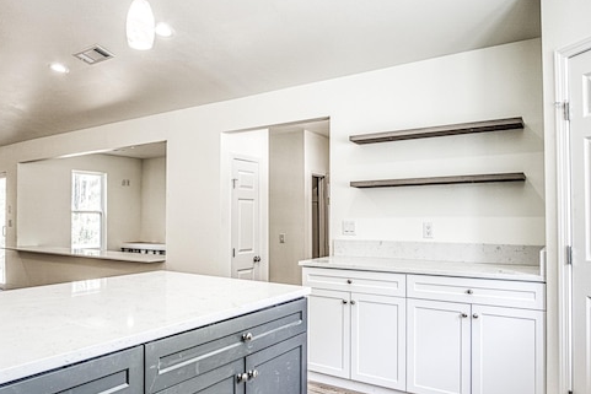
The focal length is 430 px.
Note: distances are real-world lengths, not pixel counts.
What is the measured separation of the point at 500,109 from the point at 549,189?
904mm

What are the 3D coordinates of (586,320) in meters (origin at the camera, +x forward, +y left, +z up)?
(2.33, -1.49, -0.64)

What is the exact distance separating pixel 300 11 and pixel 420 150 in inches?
56.1

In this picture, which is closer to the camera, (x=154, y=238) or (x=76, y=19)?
(x=76, y=19)

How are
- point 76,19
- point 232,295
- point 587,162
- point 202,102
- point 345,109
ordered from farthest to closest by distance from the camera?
1. point 202,102
2. point 345,109
3. point 76,19
4. point 587,162
5. point 232,295

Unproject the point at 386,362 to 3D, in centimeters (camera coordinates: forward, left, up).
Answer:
(299, -62, -115)

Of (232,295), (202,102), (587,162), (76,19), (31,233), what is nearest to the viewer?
(232,295)

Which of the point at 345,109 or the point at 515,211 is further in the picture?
the point at 345,109

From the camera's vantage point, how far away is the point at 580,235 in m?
2.38

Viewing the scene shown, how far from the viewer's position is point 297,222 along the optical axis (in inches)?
253

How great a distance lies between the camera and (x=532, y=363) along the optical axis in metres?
2.58

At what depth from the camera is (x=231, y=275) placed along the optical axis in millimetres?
4522

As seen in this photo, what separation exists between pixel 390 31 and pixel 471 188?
4.23ft

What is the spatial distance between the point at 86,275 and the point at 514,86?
18.9ft

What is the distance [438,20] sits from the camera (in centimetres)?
294

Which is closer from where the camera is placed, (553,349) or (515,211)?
(553,349)

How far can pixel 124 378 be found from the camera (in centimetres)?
119

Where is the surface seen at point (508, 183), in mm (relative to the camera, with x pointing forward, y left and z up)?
(3164, -1490, 93)

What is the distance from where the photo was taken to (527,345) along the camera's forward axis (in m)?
2.60

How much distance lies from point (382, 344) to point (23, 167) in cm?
686

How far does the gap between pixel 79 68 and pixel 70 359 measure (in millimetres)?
3663

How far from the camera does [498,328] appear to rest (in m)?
2.67

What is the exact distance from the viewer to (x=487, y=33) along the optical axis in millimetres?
3070
